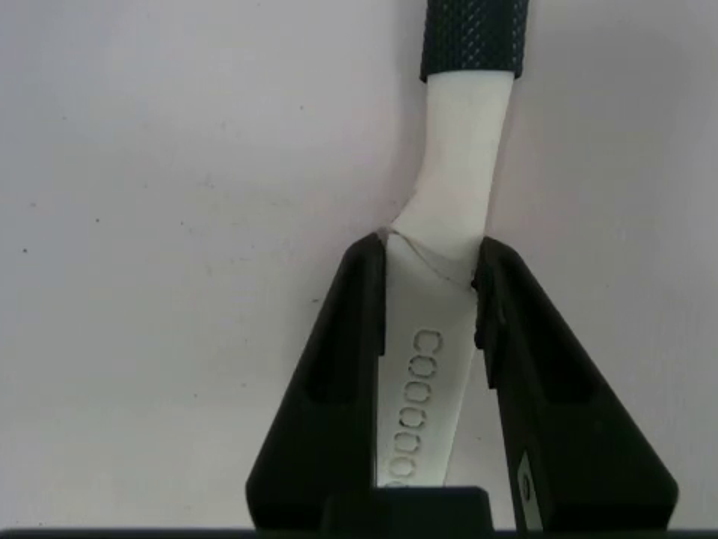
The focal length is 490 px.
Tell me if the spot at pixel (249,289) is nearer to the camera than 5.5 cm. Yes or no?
No
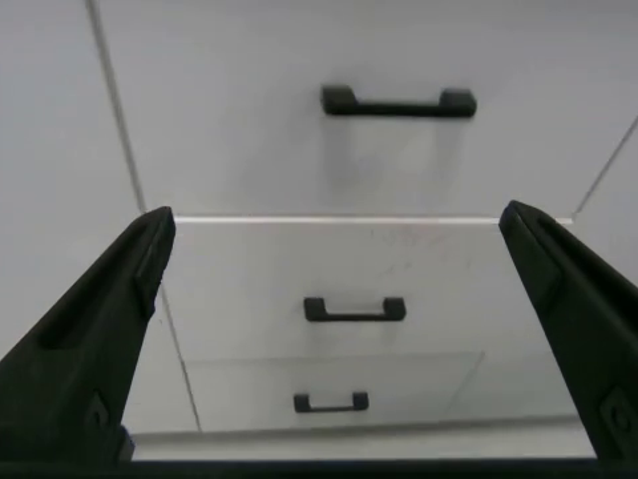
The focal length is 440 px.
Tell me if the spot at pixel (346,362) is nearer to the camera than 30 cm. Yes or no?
No
